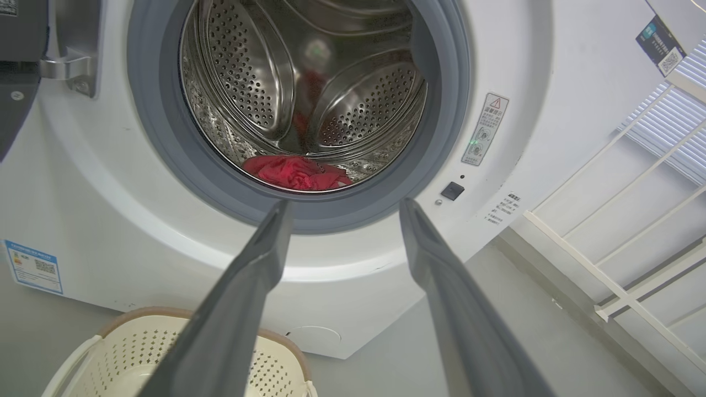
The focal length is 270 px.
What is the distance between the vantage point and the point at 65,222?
322 mm

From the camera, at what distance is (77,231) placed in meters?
0.333

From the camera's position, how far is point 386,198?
35.4 centimetres

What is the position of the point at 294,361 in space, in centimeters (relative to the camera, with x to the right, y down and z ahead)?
(-9.1, 27.2, 42.6)

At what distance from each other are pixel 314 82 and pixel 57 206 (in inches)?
20.28

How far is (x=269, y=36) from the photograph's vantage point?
0.588m

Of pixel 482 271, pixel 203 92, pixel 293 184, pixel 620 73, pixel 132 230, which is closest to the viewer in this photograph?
pixel 620 73

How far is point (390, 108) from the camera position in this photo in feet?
2.285

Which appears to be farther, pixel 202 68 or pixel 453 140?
pixel 202 68

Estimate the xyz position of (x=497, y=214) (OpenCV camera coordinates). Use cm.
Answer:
(19.0, 3.0, 35.2)

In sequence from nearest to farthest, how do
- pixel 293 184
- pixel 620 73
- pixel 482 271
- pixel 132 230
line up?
pixel 620 73 → pixel 132 230 → pixel 293 184 → pixel 482 271

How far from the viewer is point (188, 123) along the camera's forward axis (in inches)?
13.84

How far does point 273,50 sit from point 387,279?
0.544 m

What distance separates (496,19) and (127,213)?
453 millimetres

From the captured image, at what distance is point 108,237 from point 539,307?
1.552 m

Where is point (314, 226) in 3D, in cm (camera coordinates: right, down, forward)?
(-5.1, 4.9, 37.0)

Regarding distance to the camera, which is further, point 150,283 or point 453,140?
point 150,283

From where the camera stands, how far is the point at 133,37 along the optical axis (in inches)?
9.12

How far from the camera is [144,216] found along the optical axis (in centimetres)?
33.6

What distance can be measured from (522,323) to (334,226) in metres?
1.095

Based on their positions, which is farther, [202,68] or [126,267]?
[202,68]

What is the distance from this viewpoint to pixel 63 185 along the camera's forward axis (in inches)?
11.49

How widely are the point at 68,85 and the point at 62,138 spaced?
5.6 cm
